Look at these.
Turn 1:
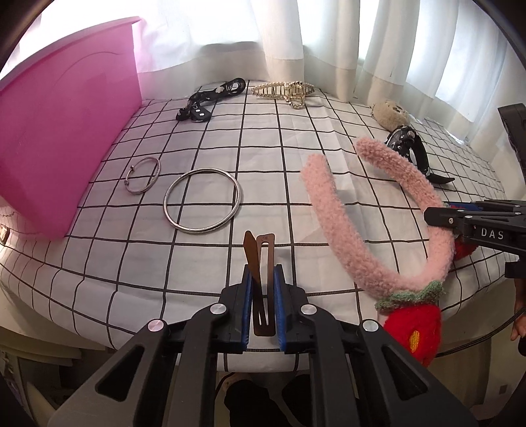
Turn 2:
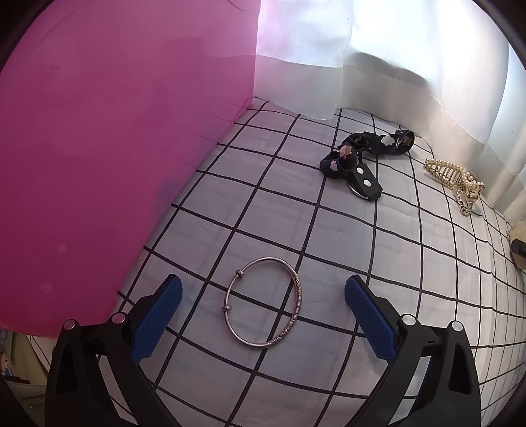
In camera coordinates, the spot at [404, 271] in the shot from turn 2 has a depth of 11.5 cm.
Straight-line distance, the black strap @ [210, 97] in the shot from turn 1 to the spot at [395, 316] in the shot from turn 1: 35.7 cm.
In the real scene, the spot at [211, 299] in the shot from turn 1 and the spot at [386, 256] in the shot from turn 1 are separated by 14.6 cm, point to point.
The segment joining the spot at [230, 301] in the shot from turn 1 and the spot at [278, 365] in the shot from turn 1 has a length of 6.9 cm.
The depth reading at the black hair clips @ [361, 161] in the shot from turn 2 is 16.0 cm.
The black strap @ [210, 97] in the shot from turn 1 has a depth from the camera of 27.3 cm.
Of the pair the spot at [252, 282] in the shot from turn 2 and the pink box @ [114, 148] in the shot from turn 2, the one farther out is the spot at [252, 282] in the shot from turn 2.
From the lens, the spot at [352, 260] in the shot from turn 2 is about 12.2 cm away.
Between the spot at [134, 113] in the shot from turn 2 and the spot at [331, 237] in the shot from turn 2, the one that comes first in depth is the spot at [134, 113] in the shot from turn 2.
